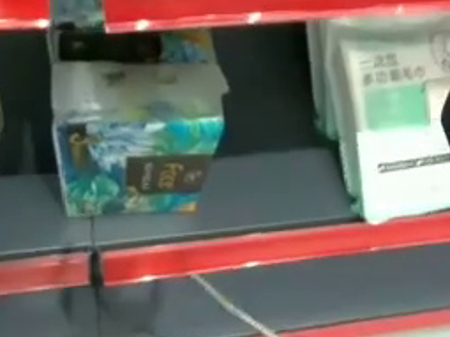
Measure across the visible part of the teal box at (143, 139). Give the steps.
Real size ≈ 13.6 cm
Edges: (55, 139), (219, 139)
Size in the image = 219 - 55 = 164 px
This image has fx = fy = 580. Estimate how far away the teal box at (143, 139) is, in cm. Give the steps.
Depth = focal length · real size / size in the image = 580 · 13.6 / 164 = 48.1 cm
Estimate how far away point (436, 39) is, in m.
0.660
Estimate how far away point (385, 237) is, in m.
0.662
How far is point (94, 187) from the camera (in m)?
0.550
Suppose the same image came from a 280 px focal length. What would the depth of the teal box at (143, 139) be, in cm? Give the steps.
Depth = focal length · real size / size in the image = 280 · 13.6 / 164 = 23.2 cm
